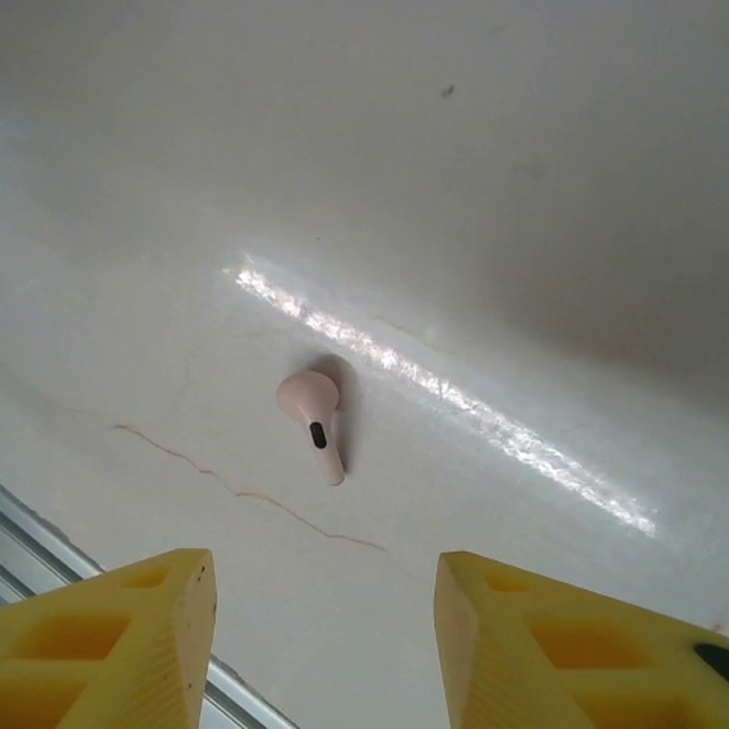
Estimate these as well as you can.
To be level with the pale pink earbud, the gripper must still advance 6 cm.
